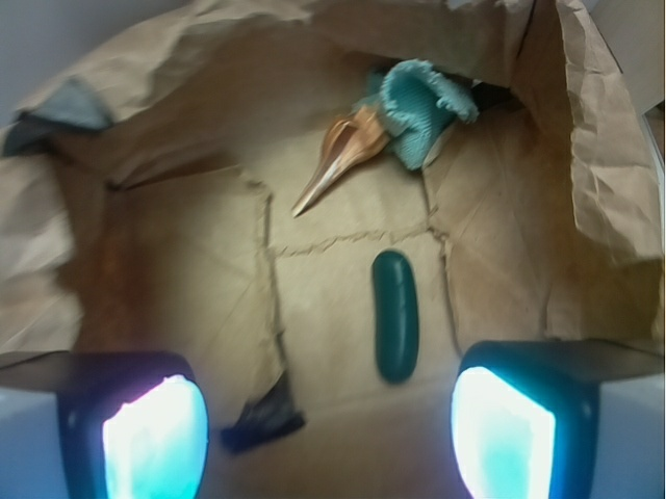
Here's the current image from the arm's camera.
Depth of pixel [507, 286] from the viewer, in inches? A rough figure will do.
8 inches

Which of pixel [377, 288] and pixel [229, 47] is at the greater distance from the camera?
pixel [377, 288]

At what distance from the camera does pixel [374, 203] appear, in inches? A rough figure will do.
8 inches

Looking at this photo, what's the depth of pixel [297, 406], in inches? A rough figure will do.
8 inches

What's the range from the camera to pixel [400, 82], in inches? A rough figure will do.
6 inches

